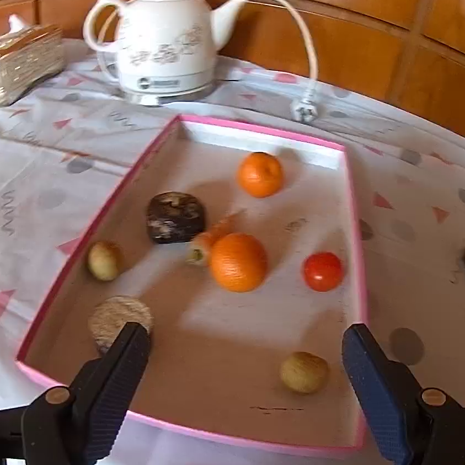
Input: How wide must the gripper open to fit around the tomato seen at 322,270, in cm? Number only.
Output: 2.8
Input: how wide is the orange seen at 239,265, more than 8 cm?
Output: no
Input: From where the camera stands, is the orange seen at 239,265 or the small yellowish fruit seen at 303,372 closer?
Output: small yellowish fruit
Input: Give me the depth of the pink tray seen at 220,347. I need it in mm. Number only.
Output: 198
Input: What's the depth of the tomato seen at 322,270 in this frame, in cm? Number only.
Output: 22.4
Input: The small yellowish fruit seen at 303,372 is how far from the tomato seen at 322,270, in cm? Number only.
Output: 7.7
